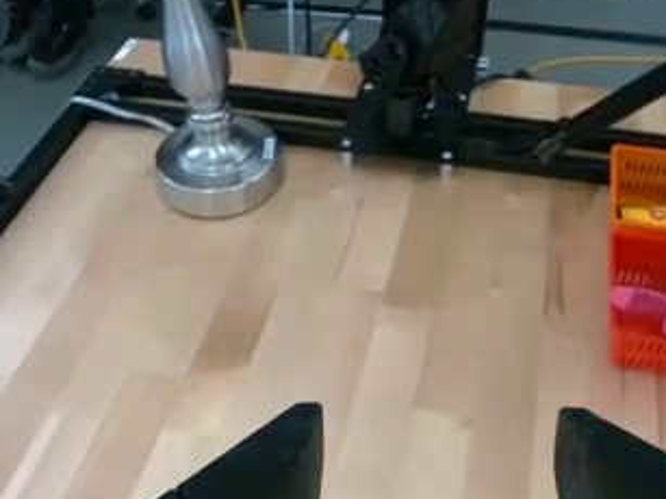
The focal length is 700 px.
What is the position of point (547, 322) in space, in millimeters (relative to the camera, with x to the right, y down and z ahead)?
(189, 64, 604)

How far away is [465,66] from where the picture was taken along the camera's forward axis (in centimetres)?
81.7

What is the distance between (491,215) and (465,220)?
0.091 ft

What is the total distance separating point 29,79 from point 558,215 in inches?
94.31

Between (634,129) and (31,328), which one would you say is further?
(634,129)

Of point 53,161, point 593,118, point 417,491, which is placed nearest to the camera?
point 417,491

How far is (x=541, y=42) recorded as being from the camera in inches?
104.77

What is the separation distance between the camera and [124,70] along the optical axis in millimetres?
885

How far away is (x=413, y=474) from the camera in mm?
507

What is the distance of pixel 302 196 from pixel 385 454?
1.017 ft

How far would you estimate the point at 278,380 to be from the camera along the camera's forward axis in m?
0.574

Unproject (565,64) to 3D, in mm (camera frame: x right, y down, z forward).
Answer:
(840, -664, 2550)

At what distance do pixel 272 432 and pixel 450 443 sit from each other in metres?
0.459

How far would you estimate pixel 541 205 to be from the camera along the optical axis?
71.2 centimetres

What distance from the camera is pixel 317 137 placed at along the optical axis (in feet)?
2.598

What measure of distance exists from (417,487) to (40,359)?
1.099 ft

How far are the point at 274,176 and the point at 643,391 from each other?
40.8 cm

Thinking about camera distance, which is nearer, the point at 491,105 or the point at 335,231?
the point at 335,231

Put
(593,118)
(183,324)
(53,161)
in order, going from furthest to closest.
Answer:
(53,161)
(593,118)
(183,324)

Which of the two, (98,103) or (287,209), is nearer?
(287,209)

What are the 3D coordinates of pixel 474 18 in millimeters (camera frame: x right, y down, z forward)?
(129, -209, 652)

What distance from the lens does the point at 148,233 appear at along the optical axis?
70.7cm

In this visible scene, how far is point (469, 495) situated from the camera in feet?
1.614
